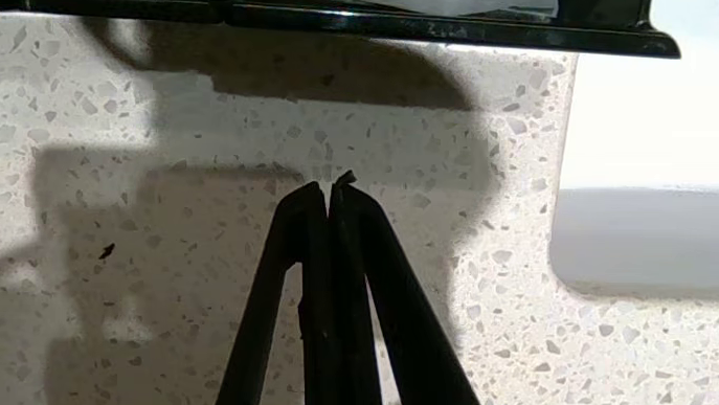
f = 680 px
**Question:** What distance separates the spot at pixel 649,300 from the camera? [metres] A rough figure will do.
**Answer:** Around 0.21 metres.

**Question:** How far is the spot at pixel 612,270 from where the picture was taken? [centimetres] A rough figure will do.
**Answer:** That's 23 centimetres.

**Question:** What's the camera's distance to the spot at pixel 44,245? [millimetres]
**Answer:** 185 millimetres or so.

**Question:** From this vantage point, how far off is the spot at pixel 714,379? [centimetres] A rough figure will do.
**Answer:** Around 22 centimetres.

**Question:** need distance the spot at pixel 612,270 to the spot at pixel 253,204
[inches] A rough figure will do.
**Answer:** About 5 inches.

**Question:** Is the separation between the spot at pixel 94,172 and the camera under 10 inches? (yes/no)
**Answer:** Yes

